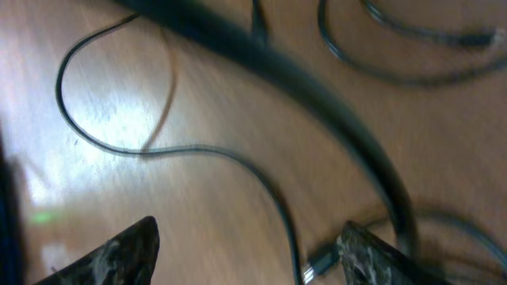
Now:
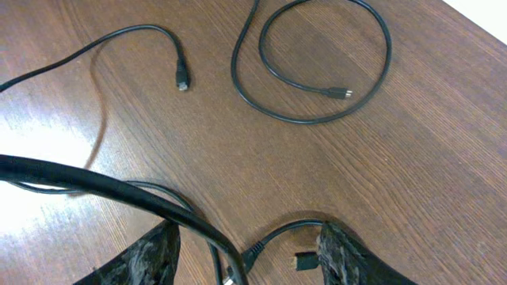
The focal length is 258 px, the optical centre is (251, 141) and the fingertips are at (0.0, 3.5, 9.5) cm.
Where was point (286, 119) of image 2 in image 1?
[392, 78]
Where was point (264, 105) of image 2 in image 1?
[360, 61]
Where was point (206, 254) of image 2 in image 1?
[282, 237]
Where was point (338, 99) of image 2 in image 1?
[477, 45]
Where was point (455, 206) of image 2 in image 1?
out of view
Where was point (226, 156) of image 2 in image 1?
[310, 125]
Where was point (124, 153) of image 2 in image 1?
[194, 116]
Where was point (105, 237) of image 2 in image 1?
[174, 203]
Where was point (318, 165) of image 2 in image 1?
[437, 141]
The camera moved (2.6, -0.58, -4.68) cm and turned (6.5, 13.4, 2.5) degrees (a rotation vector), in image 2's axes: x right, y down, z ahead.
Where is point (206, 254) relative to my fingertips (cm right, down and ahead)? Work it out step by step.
Match in image 1: (282, 237)
Lens distortion: small
With the camera's turn undone = (282, 237) rotated by (-6.5, -13.4, -2.5) degrees = (226, 272)
Disparity in x = 226 - 206 = 20 px
Pixels from centre = 226 - 251 = -25 px
Depth = (focal length * move right - pixels from centre * move ahead) / disparity = (258 * 2.6 - (-25) * (-4.68)) / 20 = (670.8 - 117) / 20 = 553.8 / 20 = 27.7 cm
Right of the camera = (x - centre x) * depth / focal length = (206 - 251) * 27.7 / 258 = -4.8 cm
Down from the camera = (y - centre y) * depth / focal length = (254 - 141) * 27.7 / 258 = 12.1 cm
From the fingertips = (right, down, depth) - fingertips = (-4.8, 12.1, 27.7) - (0.0, 3.5, 9.5) = (-4.8, 8.6, 18.2) cm
Would the fingertips close on that exact spot? no
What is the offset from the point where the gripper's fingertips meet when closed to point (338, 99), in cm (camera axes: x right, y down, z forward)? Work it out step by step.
Match in image 1: (477, 45)
Lens distortion: small
With the camera's turn undone = (477, 45) rotated by (-6.5, -13.4, -2.5) degrees = (379, 82)
Disparity in x = 379 - 338 = 41 px
Pixels from centre = 379 - 251 = 128 px
Depth = (focal length * move right - pixels from centre * move ahead) / disparity = (258 * 2.6 - 128 * (-4.68)) / 41 = (670.8 - (-599.04)) / 41 = 1269.84 / 41 = 31.0 cm
Right of the camera ~ 10.6 cm
Down from the camera ~ -5.1 cm
From the fingertips = (right, down, depth) - fingertips = (10.6, -5.1, 31.0) - (0.0, 3.5, 9.5) = (10.6, -8.6, 21.5) cm
Would the fingertips close on that exact spot? no
